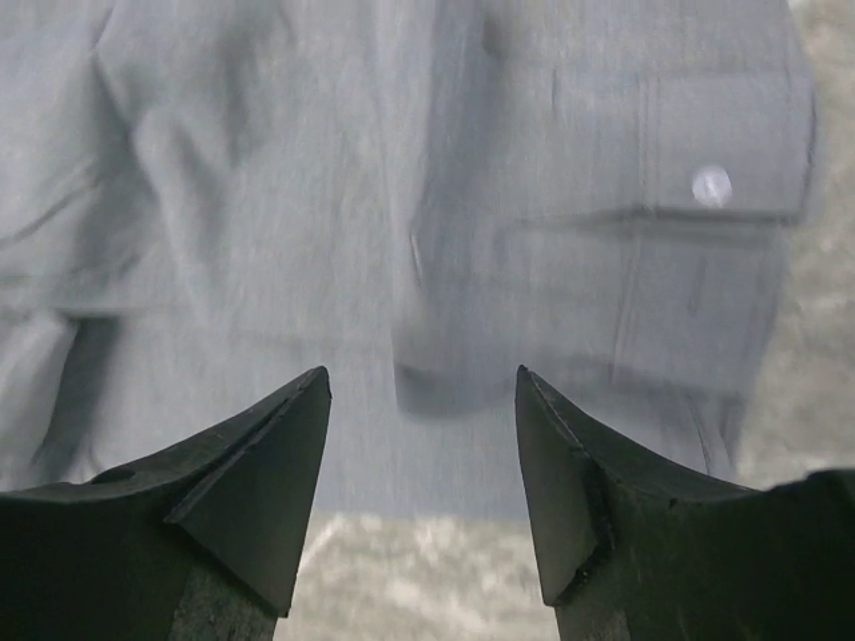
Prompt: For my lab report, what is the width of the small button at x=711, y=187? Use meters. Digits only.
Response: 0.014

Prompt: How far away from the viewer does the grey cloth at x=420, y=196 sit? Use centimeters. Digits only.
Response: 20.9

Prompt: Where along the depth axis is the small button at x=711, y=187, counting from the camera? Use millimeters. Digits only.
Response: 195

